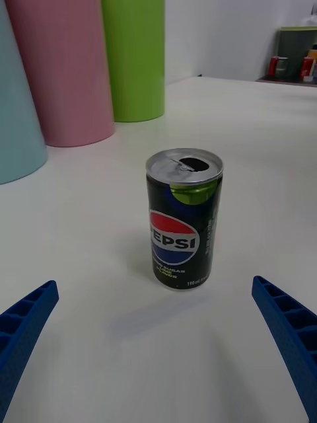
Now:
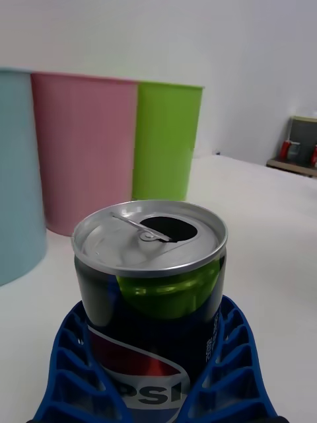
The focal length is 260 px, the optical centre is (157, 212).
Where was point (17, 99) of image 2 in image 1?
out of view
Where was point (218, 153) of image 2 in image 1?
[199, 75]
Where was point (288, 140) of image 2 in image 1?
[276, 56]
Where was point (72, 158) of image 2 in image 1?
[54, 74]
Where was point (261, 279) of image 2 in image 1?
[222, 157]
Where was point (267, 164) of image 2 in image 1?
hidden
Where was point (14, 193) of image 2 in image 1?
[13, 101]
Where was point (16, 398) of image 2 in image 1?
[44, 227]
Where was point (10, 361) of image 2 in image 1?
[35, 213]
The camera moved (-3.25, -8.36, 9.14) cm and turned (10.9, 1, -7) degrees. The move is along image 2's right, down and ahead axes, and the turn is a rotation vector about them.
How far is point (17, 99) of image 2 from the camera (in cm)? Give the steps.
Match in image 1: out of view, so can't triangulate
Estimated depth ≈ 24.5 cm
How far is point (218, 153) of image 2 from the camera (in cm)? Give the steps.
Match in image 1: (199, 75)
Lens distortion: small
Without the rotation = (199, 75) rotated by (-10.9, -1, 7) degrees = (204, 138)
Shift in y = 138 - 153 = -15 px
Pixels from centre = 138 - 212 = -74 px
Depth = (focal length × move down - pixels from centre × move ahead) / shift = (260 × (-8.36) - (-74) × 9.14) / (-15) = (-2173.6 - (-676.36)) / (-15) = -1497.24 / (-15) = 99.8 cm
